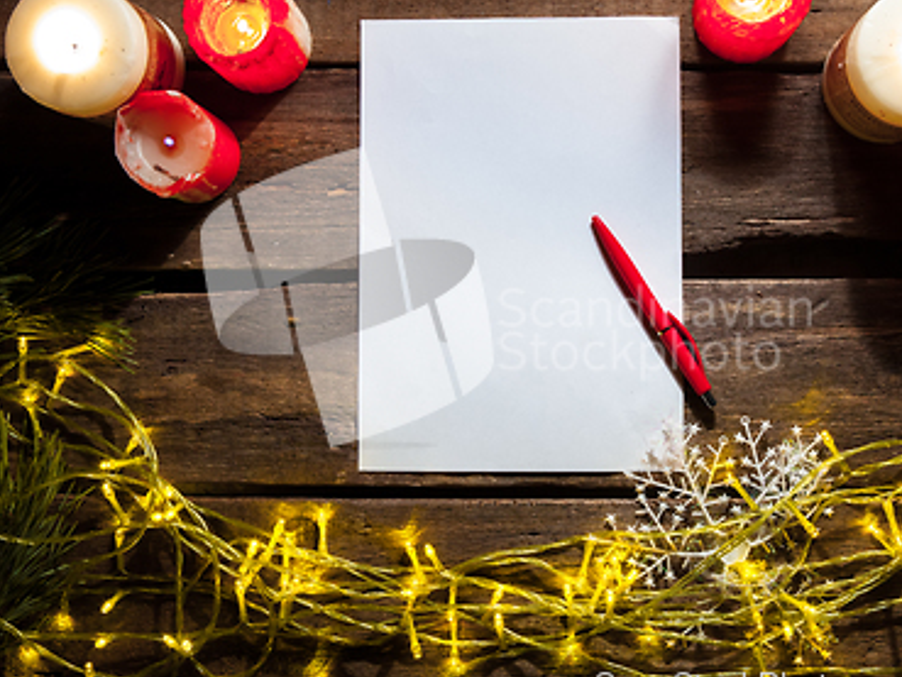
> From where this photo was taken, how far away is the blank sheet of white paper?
553 millimeters
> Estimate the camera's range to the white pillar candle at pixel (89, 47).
496 millimeters
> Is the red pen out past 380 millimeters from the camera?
Yes
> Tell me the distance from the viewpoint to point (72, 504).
548 millimeters
